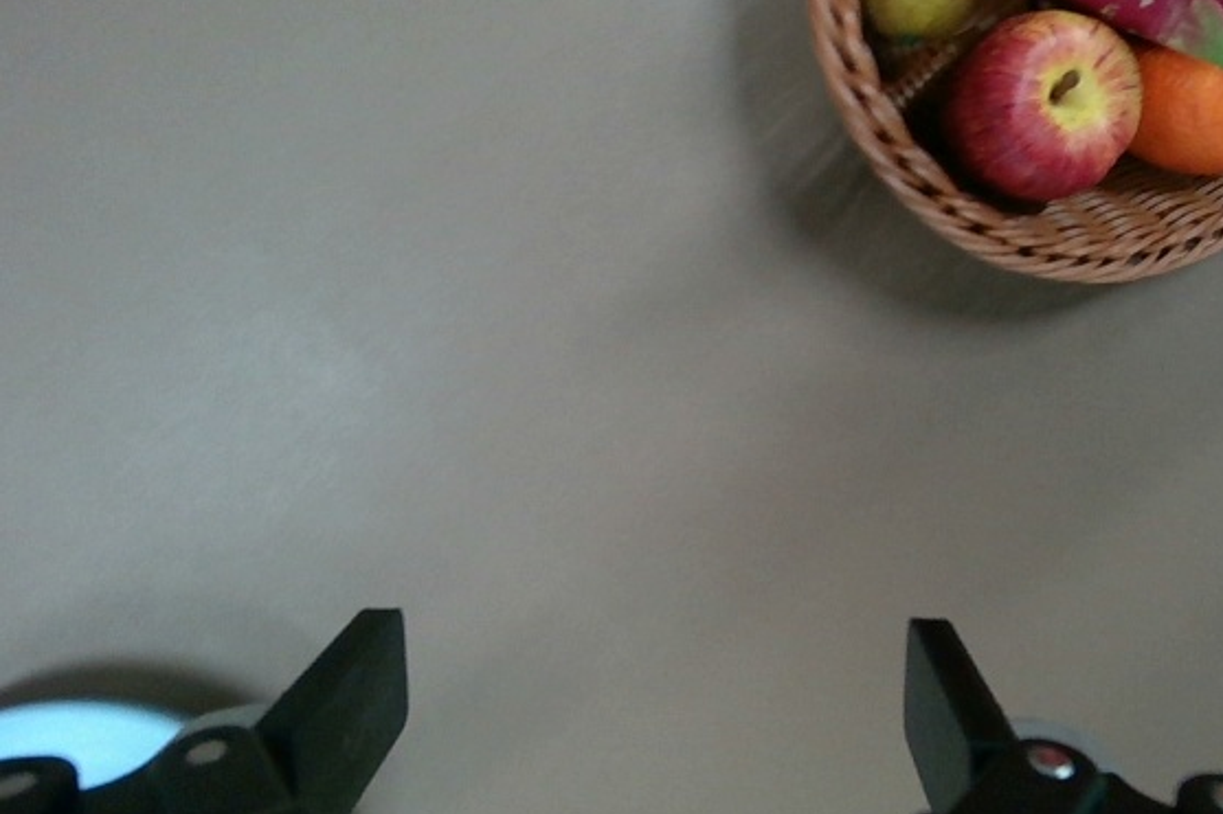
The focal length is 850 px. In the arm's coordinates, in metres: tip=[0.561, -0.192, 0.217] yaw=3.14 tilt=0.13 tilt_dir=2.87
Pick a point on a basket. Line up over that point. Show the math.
Basket: pixel (1145, 224)
Where the gripper would land: (624, 423)
Error right in the picture ≈ 0.214 m
Error up in the picture ≈ 0.083 m
Picture right, in the arm's axes = (cos(yaw), sin(yaw)) = (cos(3.14), sin(3.14)) = (-1.000, 0.002)
Picture up, in the arm's axes = (-sin(yaw), cos(yaw)) = (-0.002, -1.000)
Move = error right × picture right + error up × picture up = 0.214 × (-1.000, 0.002) + 0.083 × (-0.002, -1.000) = (-0.214, -0.083) m
Target = tip + move = (0.561, -0.192) + (-0.214, -0.083) = (0.347, -0.275) m
Distance to move = √((-0.214)² + (-0.083)²) = 0.230 m
Lined up before the move (within 0.02 m)? 0.230 ≥ 0.02, so no
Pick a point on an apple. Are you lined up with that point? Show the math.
Apple: pixel (1041, 110)
Where the gripper would land: (624, 423)
Error right in the picture ≈ 0.155 m
Error up in the picture ≈ 0.125 m
Picture right, in the arm's axes = (cos(yaw), sin(yaw)) = (cos(3.14), sin(3.14)) = (-1.000, 0.002)
Picture up, in the arm's axes = (-sin(yaw), cos(yaw)) = (-0.002, -1.000)
Move = error right × picture right + error up × picture up = 0.155 × (-1.000, 0.002) + 0.125 × (-0.002, -1.000) = (-0.155, -0.125) m
Target = tip + move = (0.561, -0.192) + (-0.155, -0.125) = (0.406, -0.317) m
Distance to move = √((-0.155)² + (-0.125)²) = 0.199 m
Lined up (within 0.02 m)? 0.199 ≥ 0.02, so no
